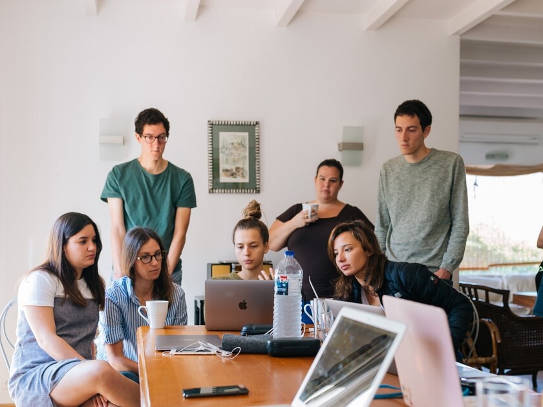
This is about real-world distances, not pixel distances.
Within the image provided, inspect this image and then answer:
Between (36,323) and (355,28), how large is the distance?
10.7ft

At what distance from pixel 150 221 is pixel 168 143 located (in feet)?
3.29

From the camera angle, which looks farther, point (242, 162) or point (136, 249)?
point (242, 162)

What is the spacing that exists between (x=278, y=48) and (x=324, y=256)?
1.70 meters

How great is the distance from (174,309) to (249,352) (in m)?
0.96

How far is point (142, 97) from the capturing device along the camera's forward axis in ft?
15.0

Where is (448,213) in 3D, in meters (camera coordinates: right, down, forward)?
(0.93, 0.05, 3.45)

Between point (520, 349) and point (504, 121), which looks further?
point (504, 121)

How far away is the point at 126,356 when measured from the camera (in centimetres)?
278

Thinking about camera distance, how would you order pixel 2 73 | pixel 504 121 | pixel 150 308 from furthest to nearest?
pixel 504 121, pixel 2 73, pixel 150 308

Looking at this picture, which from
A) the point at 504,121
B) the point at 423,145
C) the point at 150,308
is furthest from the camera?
the point at 504,121

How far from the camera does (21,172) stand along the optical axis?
4414 mm

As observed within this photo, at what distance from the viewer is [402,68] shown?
16.0ft

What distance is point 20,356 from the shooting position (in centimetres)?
254

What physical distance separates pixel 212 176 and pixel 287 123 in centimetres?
66

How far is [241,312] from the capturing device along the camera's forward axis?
2486 millimetres

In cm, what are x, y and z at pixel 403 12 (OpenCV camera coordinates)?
(95, -138, 478)

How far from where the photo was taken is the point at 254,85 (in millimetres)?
4685

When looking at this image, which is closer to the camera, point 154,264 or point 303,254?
point 154,264

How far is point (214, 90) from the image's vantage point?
4.64m

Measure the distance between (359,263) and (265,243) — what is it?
0.88 metres

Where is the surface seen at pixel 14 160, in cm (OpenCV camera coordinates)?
(-169, -28, 441)

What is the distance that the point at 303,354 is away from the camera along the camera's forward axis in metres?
1.93
